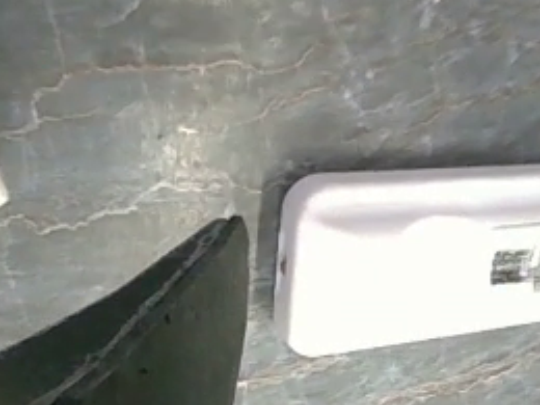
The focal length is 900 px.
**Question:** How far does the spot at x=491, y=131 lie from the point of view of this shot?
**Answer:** 26.1 cm.

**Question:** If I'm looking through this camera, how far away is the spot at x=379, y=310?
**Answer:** 24.2 cm.

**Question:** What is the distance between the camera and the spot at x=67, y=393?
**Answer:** 8.6 cm.

